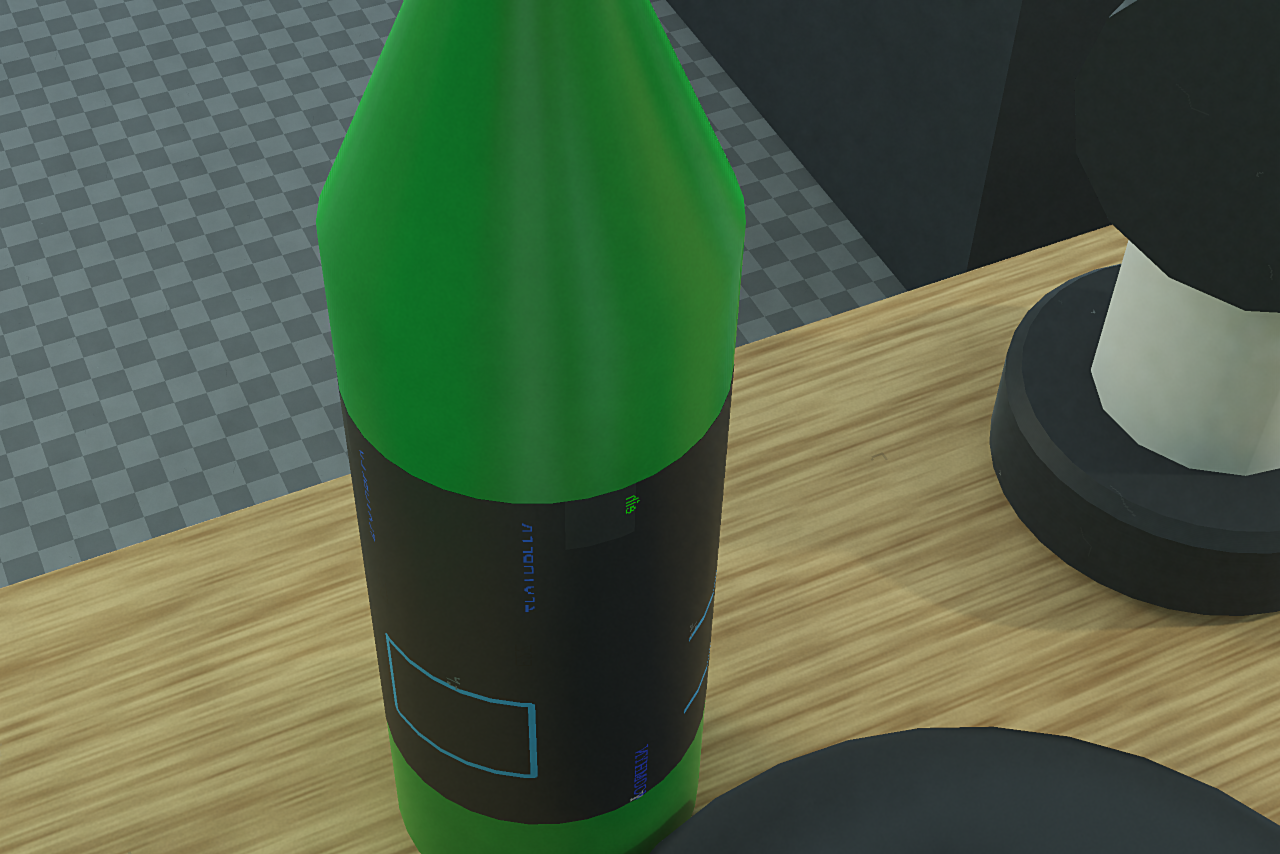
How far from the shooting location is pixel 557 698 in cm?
37.0

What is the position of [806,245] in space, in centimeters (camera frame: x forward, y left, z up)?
(155.5, -14.2, 15.5)

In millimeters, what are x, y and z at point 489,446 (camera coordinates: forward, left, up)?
(314, 26, -3)

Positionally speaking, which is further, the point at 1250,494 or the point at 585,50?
the point at 1250,494

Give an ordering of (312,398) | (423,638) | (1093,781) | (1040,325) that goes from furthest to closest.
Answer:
(312,398)
(1040,325)
(1093,781)
(423,638)

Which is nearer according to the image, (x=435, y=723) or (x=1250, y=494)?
(x=435, y=723)

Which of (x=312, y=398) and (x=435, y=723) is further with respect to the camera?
(x=312, y=398)

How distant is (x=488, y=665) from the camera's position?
14.28 inches

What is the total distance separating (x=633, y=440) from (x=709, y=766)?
6.58 inches

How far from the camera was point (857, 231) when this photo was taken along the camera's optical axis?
156.8cm

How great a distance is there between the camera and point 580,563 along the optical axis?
0.339 metres

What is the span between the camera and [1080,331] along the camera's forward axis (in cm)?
52.3

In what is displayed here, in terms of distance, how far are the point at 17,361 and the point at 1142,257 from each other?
3.788 ft

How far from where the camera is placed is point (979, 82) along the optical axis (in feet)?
4.307

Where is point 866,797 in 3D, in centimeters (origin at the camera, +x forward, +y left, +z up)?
(43.7, -5.4, -8.9)

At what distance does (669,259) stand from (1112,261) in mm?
332

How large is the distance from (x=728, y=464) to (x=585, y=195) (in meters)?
0.251

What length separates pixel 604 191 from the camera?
11.41 inches

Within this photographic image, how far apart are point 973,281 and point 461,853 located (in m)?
0.265

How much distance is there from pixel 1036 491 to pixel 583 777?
17.3 centimetres

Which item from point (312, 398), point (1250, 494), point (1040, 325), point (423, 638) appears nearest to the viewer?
point (423, 638)

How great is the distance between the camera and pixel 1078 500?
488 millimetres

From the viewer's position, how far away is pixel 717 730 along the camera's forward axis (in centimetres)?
47.1
